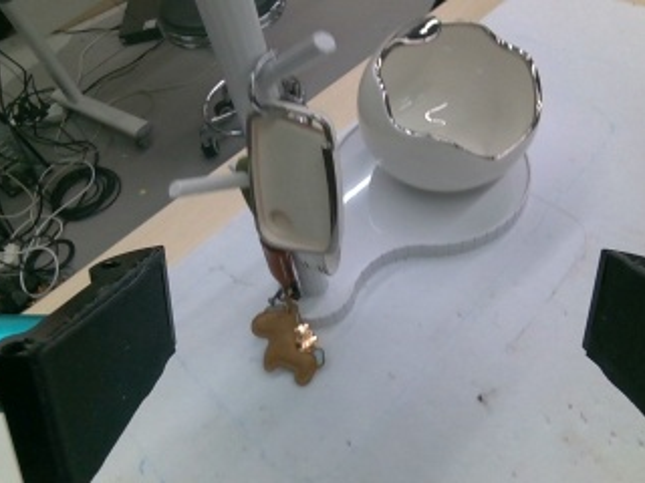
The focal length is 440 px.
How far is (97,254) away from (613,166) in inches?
48.62

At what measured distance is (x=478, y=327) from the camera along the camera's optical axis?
0.972 ft

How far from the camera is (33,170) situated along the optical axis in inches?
54.99

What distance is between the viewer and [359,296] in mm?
323

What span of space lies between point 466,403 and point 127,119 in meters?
1.487

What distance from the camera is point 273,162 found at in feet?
0.614

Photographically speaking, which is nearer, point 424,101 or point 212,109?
point 424,101

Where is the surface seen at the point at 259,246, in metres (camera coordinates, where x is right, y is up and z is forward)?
(-0.052, -0.004, 0.364)

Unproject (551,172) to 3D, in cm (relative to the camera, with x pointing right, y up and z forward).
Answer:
(19.5, 5.9, 36.5)

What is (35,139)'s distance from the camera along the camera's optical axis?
5.060ft

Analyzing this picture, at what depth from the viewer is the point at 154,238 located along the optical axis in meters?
0.411

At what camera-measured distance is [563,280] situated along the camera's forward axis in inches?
12.06

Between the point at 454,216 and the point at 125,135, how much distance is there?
54.90 inches

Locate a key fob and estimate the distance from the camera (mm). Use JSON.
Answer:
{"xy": [293, 182], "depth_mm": 189}

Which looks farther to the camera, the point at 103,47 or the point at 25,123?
the point at 103,47

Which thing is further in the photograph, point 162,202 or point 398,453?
point 162,202

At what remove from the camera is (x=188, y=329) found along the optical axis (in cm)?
32.9

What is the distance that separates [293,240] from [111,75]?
1900mm

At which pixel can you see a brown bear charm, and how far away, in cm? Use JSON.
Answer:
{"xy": [287, 341], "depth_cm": 29.6}
